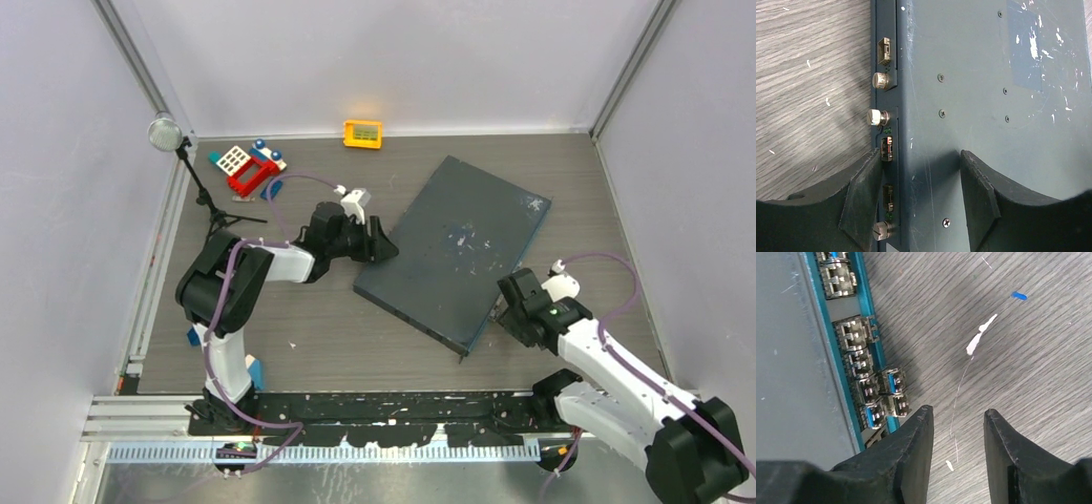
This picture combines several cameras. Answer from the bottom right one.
Which is the more distant of the point at column 1011, row 401 and the point at column 810, row 296?
the point at column 1011, row 401

Depth to the table located at column 1085, row 383, please. Roughly is fine.
about 14 centimetres

Is the point at column 960, row 386 out past 7.6 centimetres from the camera? (Y/N)
Y

Give me the depth of the point at column 1041, row 323. Roughly is fine.
about 14 centimetres

What's the distance to the point at column 835, row 257 from the camera position? Roughly is fine.
about 13 centimetres

